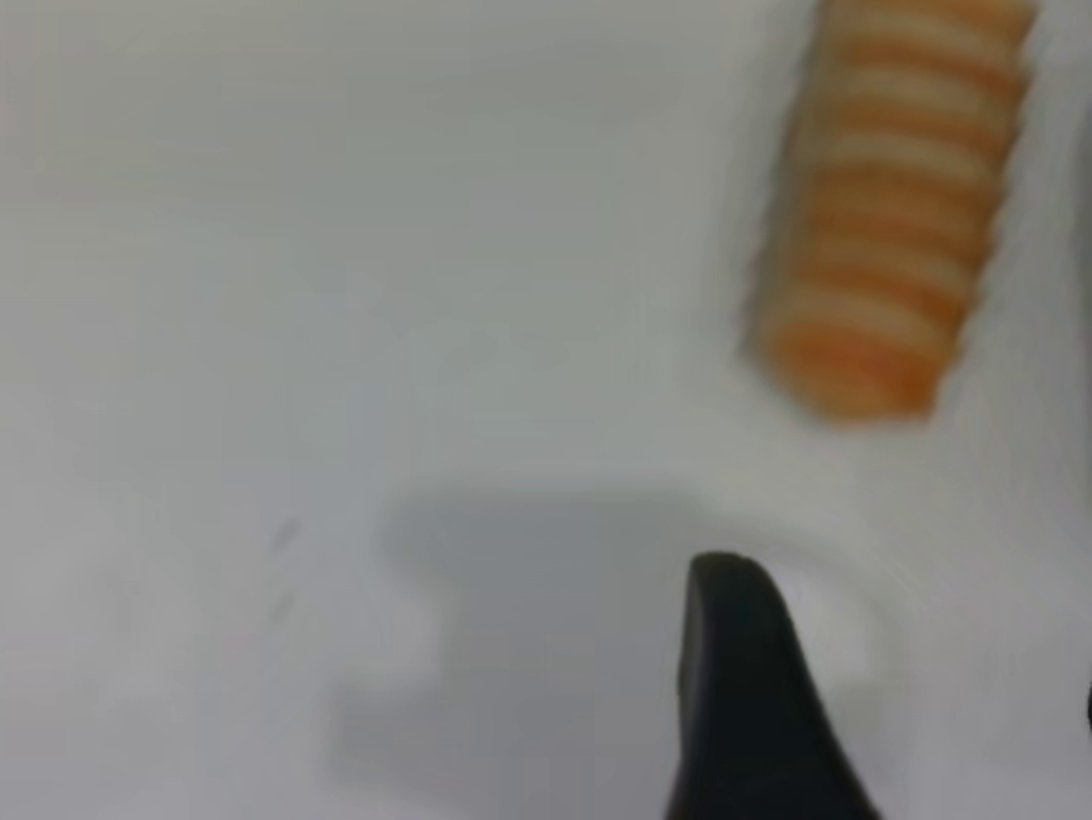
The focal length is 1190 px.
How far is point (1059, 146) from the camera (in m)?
0.376
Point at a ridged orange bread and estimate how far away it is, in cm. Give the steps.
Position in the image: (904, 121)
Opposite edges: (786, 146), (1000, 193)
Apparent size = √((1000 − 786)² + (193 − 146)²) = 219 px
Real size ≈ 6.3 cm
Depth = focal length × real size / apparent size = 1190 × 6.3 / 219 = 34.2 cm
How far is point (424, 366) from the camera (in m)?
0.387
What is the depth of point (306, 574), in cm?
37.9
